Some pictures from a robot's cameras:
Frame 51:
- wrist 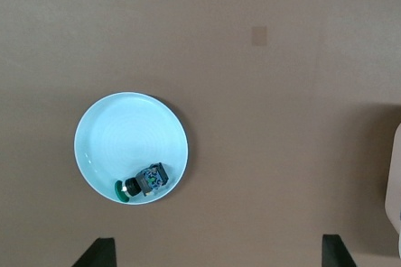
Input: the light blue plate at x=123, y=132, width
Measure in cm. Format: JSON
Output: {"estimate_cm": 18.7}
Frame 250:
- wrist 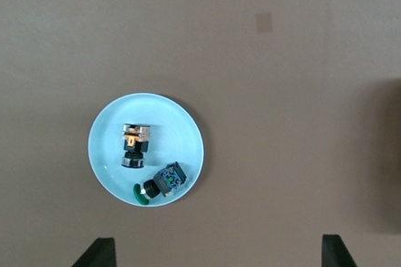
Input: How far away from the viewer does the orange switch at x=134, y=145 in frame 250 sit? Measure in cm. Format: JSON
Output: {"estimate_cm": 52.9}
